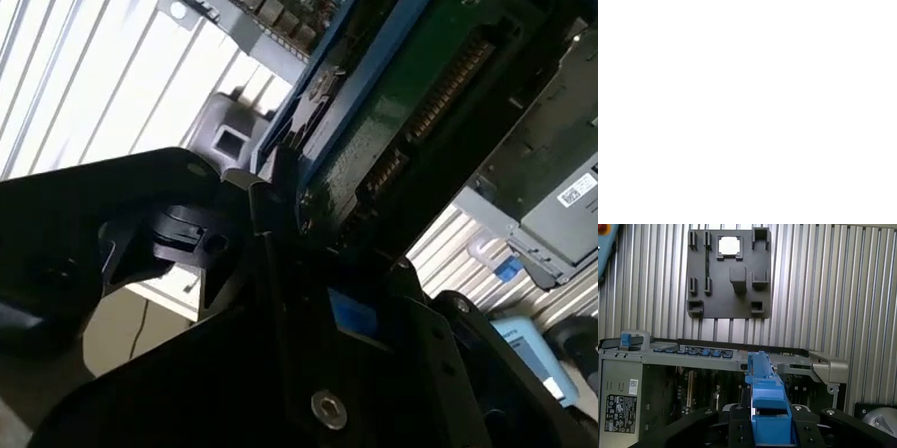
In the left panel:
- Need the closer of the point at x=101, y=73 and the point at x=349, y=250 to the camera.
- the point at x=349, y=250
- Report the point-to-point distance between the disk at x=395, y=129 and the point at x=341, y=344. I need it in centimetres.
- 4.9 cm
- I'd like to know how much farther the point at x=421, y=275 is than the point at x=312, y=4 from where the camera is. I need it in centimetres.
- 17.9 cm
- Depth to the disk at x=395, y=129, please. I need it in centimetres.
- 10.4 cm
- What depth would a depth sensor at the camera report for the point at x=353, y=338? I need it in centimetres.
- 9.7 cm
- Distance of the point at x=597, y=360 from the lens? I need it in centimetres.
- 57.7 cm
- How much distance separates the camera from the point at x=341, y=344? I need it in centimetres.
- 9.2 cm
